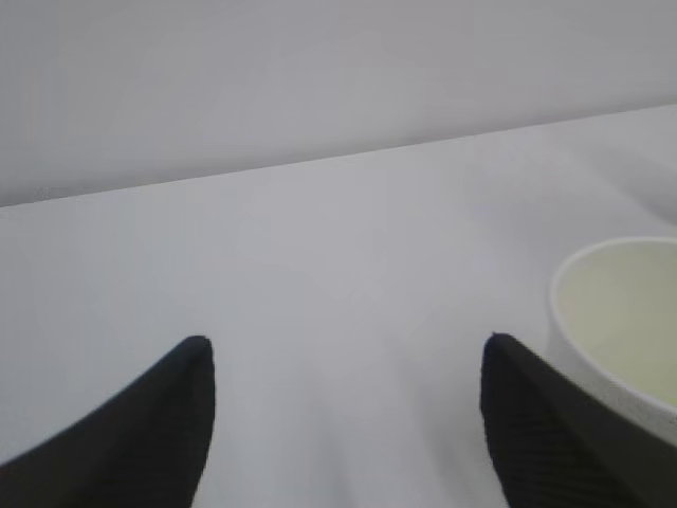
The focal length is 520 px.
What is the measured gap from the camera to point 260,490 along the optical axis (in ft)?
0.770

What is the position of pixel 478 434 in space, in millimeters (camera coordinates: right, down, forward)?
(68, 96, 255)

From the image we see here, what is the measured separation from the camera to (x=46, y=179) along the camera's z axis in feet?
1.507

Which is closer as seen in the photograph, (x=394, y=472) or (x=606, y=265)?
(x=606, y=265)

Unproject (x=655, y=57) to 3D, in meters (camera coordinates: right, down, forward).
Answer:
(0.351, -0.199, 0.582)

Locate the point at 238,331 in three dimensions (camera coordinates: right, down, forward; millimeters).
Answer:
(-61, 57, 316)

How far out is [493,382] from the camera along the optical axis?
0.358 ft

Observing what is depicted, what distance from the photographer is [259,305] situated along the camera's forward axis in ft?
1.096

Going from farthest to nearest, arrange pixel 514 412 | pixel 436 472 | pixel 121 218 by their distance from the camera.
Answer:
1. pixel 121 218
2. pixel 436 472
3. pixel 514 412

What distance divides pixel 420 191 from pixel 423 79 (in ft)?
0.438

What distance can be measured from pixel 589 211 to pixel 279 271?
0.246 meters

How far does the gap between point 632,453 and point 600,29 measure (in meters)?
0.571

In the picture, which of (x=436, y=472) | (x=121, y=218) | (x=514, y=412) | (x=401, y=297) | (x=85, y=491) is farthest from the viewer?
(x=121, y=218)

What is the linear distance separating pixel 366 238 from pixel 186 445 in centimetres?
30.1

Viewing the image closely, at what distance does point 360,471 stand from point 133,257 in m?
0.230

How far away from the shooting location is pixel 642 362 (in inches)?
8.60

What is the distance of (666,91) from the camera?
0.619 meters

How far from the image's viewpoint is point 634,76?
23.22 inches

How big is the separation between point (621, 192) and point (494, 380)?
0.386m

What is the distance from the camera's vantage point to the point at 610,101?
1.974ft

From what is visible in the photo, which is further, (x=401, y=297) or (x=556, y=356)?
(x=401, y=297)

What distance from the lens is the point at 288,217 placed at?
41.8cm

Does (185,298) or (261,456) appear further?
(185,298)
